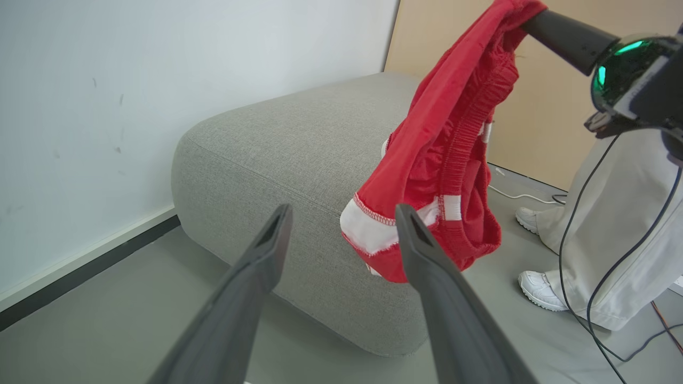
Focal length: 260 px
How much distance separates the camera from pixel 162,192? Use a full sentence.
The z-distance from the camera to pixel 162,192 is 60.1 centimeters.
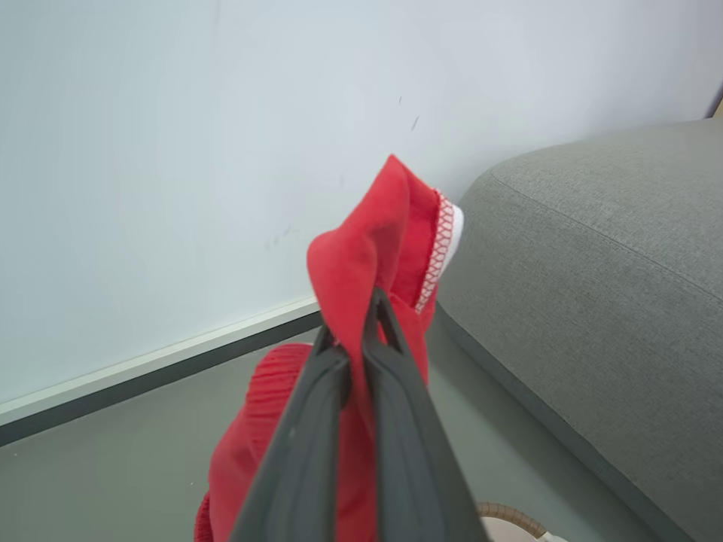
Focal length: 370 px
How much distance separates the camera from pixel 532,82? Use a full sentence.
The z-distance from the camera to pixel 532,82 is 61.5 centimeters.
